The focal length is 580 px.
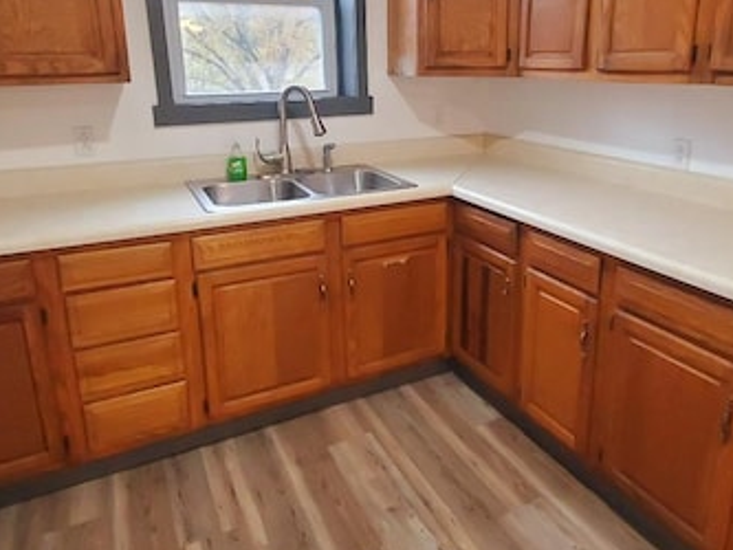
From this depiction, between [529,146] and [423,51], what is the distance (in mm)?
688

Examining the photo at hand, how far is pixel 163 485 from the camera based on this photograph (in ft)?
7.10

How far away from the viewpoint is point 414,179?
97.1 inches

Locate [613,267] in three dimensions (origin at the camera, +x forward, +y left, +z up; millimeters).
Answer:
(1700, -736, 32)

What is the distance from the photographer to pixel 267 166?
2.56m

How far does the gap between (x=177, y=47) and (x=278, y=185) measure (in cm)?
71

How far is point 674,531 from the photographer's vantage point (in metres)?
1.71

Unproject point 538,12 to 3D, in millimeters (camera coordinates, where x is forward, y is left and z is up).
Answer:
(2093, -669, 1024)

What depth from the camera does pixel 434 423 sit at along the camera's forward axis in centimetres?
240

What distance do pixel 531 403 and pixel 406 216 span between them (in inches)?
33.2

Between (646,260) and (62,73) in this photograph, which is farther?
(62,73)

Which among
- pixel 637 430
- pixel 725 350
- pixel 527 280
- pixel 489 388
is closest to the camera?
pixel 725 350

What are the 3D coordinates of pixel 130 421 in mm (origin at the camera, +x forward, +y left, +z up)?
(2143, 796, -477)

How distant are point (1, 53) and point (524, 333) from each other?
199cm

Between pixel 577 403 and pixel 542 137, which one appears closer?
pixel 577 403

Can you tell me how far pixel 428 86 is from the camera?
2799 mm

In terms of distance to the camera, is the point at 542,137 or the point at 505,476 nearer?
the point at 505,476

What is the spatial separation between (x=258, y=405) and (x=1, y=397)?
2.71ft

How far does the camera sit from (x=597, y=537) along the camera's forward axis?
6.10 ft

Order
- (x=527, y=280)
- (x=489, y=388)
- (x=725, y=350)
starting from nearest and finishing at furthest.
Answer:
1. (x=725, y=350)
2. (x=527, y=280)
3. (x=489, y=388)

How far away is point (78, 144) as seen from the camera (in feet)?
7.44

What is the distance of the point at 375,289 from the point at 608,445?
100 cm

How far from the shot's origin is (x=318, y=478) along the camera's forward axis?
2.15 metres
